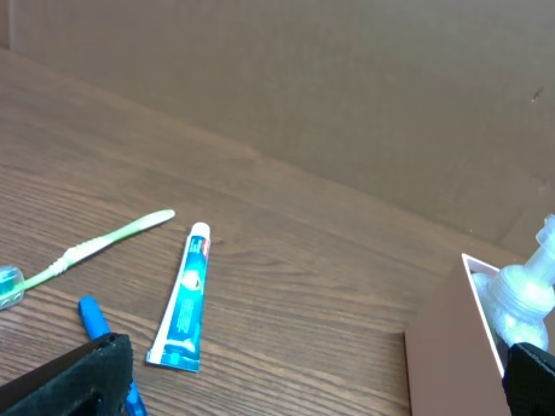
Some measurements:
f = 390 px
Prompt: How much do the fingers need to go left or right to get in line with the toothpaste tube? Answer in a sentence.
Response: Compared with the fingertips, the toothpaste tube sits off to the side by 9.3 cm left.

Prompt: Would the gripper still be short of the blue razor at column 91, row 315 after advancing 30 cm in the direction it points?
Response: no

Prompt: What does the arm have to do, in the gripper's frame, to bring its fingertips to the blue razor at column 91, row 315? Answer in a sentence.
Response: The TCP reaches the blue razor at column 91, row 315 after a tool-frame translation of 14.6 cm left, 9.5 cm down and 12.9 cm forward.

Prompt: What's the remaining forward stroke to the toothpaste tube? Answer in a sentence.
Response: To be level with the toothpaste tube, the gripper must still advance 12.3 cm.

